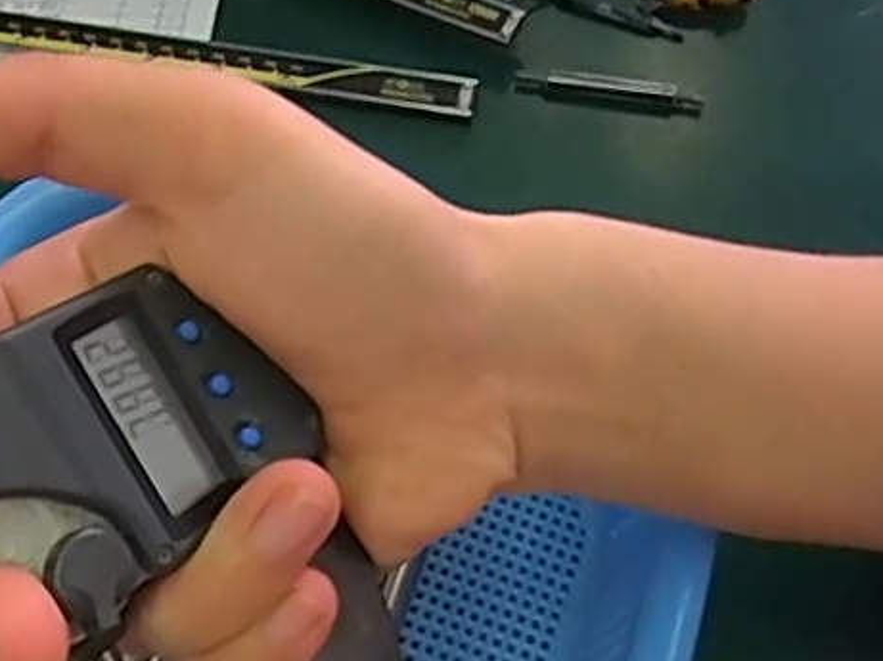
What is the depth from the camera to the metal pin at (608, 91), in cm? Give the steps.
Opposite edges: (514, 78), (703, 104)
Actual size across the view ≈ 7.1 cm
Apparent size = √((703 − 514)² + (104 − 78)²) = 191 px
Focal length ≈ 1080 px
Depth = focal length × actual size / apparent size = 1080 × 7.1 / 191 = 40.1 cm
